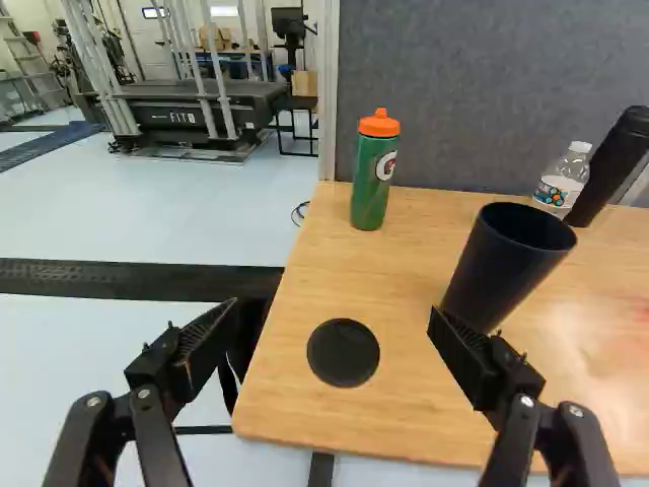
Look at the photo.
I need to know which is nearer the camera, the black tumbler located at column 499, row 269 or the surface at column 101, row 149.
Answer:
black tumbler located at column 499, row 269
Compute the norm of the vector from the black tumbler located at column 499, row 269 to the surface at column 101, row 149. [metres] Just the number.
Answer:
4.46
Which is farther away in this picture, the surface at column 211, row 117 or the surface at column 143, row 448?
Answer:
surface at column 211, row 117
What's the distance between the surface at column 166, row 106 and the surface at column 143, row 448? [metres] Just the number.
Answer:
3.23
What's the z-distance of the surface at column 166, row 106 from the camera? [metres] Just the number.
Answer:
2.40
